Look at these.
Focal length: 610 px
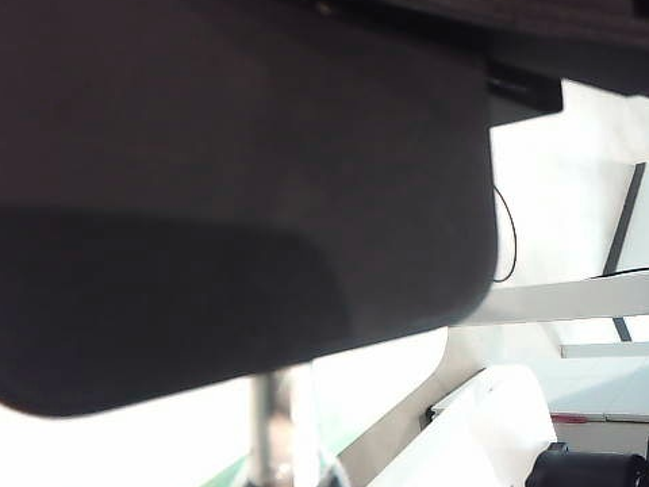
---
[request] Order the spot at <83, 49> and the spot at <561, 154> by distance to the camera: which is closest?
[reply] the spot at <83, 49>
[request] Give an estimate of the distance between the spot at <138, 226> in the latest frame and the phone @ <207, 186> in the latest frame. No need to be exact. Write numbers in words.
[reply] ten millimetres
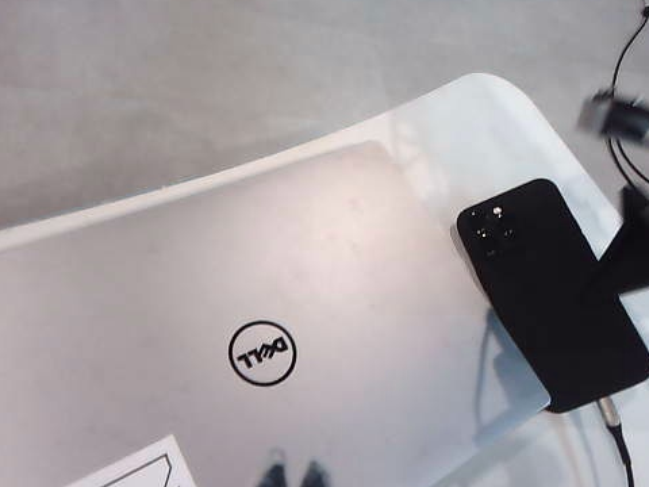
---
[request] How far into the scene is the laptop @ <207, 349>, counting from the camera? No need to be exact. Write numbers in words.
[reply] three hundred fifty-four millimetres
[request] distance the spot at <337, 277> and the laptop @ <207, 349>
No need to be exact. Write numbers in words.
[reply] ninety-six millimetres
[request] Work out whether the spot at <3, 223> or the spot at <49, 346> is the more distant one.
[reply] the spot at <3, 223>
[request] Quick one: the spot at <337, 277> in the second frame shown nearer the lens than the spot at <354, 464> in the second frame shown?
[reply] no
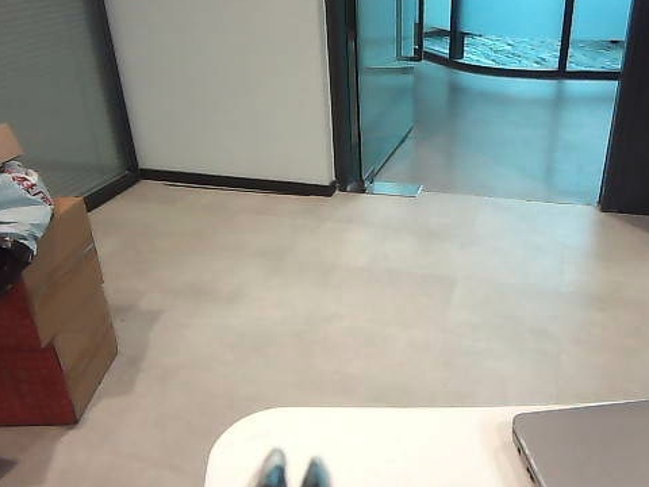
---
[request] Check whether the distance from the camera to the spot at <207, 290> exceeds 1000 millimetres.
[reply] yes
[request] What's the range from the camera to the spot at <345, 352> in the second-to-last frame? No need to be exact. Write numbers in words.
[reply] three hundred seventy-seven millimetres
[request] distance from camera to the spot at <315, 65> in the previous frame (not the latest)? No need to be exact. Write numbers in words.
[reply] one thousand four hundred ninety-two millimetres
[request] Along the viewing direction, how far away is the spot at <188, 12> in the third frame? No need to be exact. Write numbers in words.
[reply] two thousand four hundred seventy-seven millimetres
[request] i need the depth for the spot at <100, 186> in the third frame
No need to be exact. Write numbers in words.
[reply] two thousand seven hundred twenty-three millimetres
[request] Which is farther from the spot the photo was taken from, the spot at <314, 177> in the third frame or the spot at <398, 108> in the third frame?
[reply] the spot at <398, 108> in the third frame
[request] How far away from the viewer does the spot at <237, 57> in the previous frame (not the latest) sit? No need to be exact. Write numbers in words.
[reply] one thousand four hundred thirty millimetres
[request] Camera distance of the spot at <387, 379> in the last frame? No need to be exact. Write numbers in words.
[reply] one thousand five hundred twenty-nine millimetres
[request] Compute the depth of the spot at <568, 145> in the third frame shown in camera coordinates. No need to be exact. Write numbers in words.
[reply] two thousand nine hundred forty-one millimetres
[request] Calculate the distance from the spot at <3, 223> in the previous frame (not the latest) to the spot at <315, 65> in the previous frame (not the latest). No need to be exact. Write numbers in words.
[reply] seven hundred seventy-six millimetres
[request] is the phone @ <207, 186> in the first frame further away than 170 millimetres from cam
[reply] no
